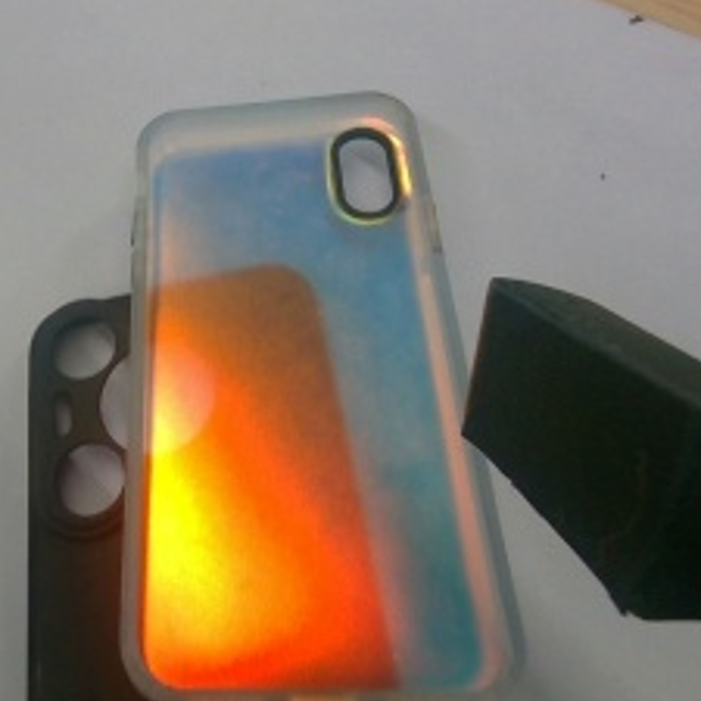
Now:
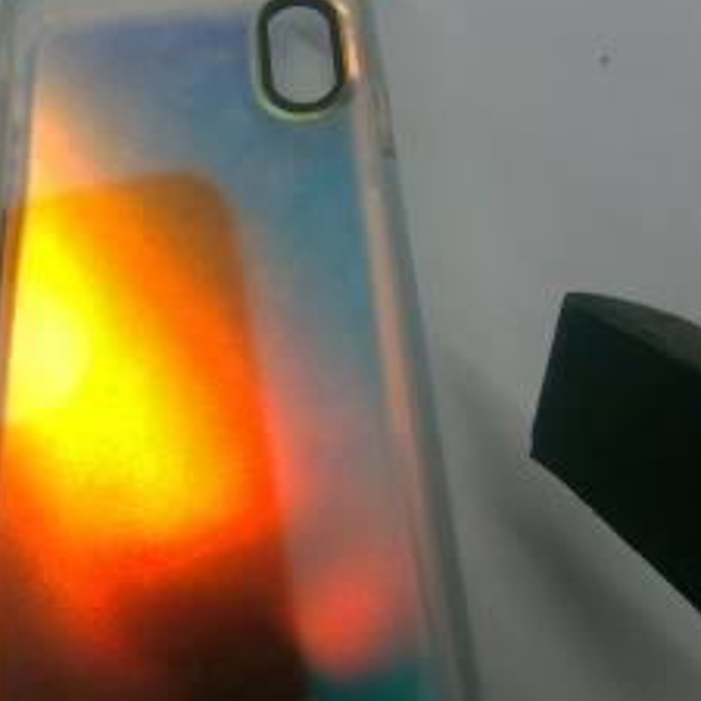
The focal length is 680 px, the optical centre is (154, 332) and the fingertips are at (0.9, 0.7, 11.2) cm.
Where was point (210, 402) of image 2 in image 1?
[307, 436]
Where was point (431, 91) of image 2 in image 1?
[469, 202]
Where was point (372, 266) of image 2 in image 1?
[430, 336]
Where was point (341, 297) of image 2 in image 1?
[404, 358]
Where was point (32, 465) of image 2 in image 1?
[176, 484]
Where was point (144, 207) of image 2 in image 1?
[251, 290]
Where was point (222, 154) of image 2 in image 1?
[308, 251]
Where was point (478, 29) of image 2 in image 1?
[502, 154]
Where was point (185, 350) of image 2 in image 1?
[286, 397]
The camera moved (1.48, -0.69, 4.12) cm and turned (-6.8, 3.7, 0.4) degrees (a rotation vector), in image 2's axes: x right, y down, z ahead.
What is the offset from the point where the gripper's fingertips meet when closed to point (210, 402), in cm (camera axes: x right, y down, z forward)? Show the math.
Match in image 1: (307, 436)
Lens distortion: small
With the camera's turn undone = (307, 436) rotated by (6.8, -3.7, -0.4) degrees = (260, 353)
Parallax in x = 260 - 210 = 50 px
Pixels from centre = 260 - 154 = 106 px
Depth = (focal length * move right - pixels from centre * move ahead) / parallax = (680 * 1.48 - 106 * 4.12) / 50 = (1006.4 - 436.72) / 50 = 569.68 / 50 = 11.4 cm
Right of the camera = (x - centre x) * depth / focal length = (210 - 154) * 11.4 / 680 = 0.9 cm
Down from the camera = (y - centre y) * depth / focal length = (402 - 332) * 11.4 / 680 = 1.2 cm
From the fingertips = (right, down, depth) - fingertips = (0.9, 1.2, 11.4) - (0.9, 0.7, 11.2) = (0.0, 0.5, 0.2) cm
Between the fingers? yes
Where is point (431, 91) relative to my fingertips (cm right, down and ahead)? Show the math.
Match in image 1: (469, 202)
Lens distortion: small
With the camera's turn undone = (469, 202) rotated by (6.8, -3.7, -0.4) degrees = (424, 119)
Parallax in y = 119 - 91 = 28 px
Pixels from centre = 119 - 332 = -213 px
Depth = (focal length * move down - pixels from centre * move ahead) / parallax = (680 * (-0.69) - (-213) * 4.12) / 28 = (-469.2 - (-877.56)) / 28 = 408.36 / 28 = 14.6 cm
Right of the camera = (x - centre x) * depth / focal length = (431 - 154) * 14.6 / 680 = 5.9 cm
Down from the camera = (y - centre y) * depth / focal length = (91 - 332) * 14.6 / 680 = -5.2 cm
From the fingertips = (right, down, depth) - fingertips = (5.9, -5.2, 14.6) - (0.9, 0.7, 11.2) = (5.0, -5.9, 3.4) cm
Between the fingers? no
